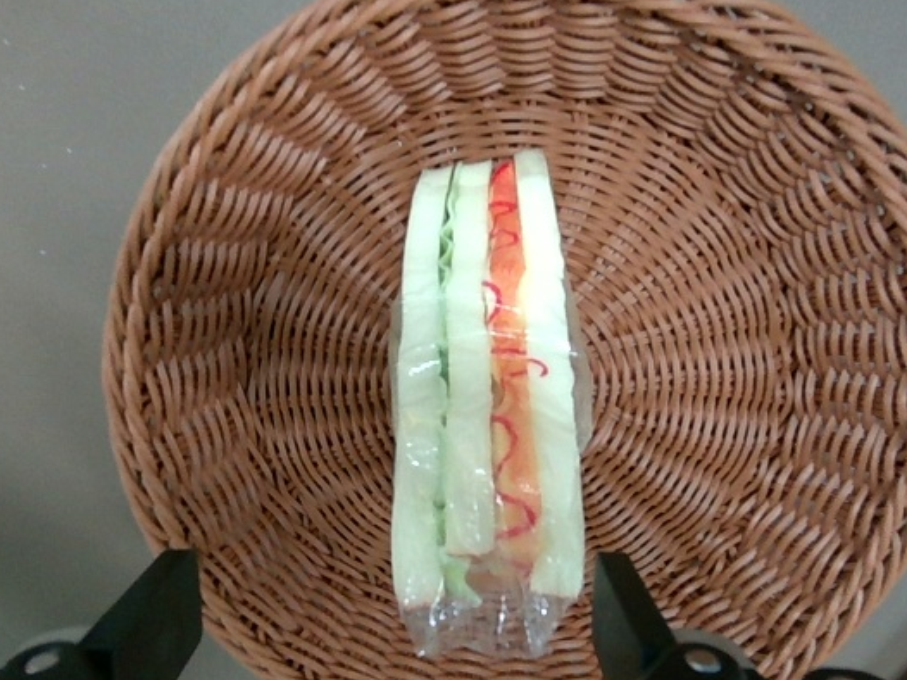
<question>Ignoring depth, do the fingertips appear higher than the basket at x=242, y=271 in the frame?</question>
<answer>no</answer>
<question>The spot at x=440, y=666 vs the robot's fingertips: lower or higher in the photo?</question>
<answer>lower</answer>
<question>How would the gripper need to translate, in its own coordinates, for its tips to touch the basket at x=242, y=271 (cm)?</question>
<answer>left 6.8 centimeters, up 6.5 centimeters and forward 10.7 centimeters</answer>
